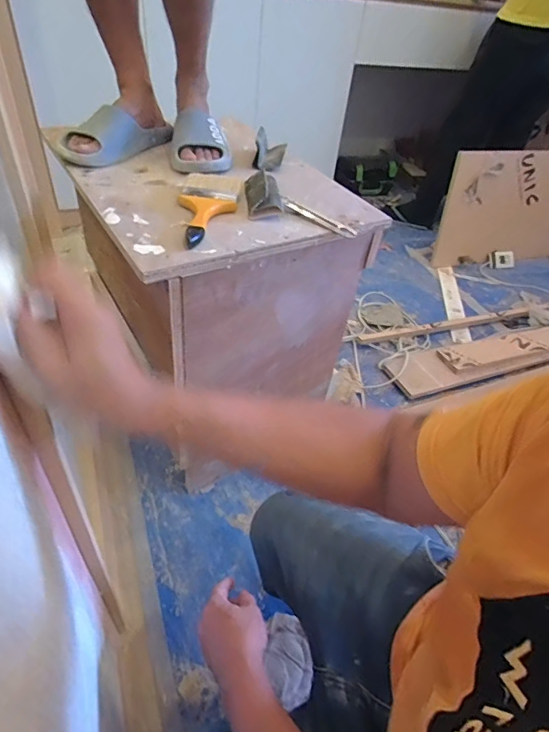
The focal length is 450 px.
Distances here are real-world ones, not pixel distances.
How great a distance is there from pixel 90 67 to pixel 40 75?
0.17 m

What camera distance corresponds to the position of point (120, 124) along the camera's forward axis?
83.1cm

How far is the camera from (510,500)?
263 mm

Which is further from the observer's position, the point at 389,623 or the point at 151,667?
the point at 151,667

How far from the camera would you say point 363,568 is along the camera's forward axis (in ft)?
1.92

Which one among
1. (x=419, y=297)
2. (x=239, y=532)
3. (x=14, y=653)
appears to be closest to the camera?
(x=14, y=653)

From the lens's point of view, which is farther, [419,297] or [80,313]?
[419,297]

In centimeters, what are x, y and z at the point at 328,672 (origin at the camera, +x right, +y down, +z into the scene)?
(6.0, 34.3, 50.3)

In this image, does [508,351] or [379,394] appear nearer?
[379,394]

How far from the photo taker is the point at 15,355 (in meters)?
0.31

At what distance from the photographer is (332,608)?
0.55m

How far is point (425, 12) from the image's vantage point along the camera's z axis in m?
1.72

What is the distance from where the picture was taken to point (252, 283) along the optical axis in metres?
0.69

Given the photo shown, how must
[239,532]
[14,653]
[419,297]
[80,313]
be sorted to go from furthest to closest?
[419,297]
[239,532]
[80,313]
[14,653]

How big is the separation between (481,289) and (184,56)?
4.787 ft

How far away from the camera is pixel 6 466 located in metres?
0.32

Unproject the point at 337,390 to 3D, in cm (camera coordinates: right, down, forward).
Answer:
(17.4, 6.9, 124.8)

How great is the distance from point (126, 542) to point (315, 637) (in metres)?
0.50

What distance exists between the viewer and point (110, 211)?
68.1cm

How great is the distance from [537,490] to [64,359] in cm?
31.7

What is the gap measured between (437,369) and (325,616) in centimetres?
96.5

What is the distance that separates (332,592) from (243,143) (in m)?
0.89

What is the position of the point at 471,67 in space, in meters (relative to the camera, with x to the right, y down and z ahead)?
(0.835, -1.264, 1.904)
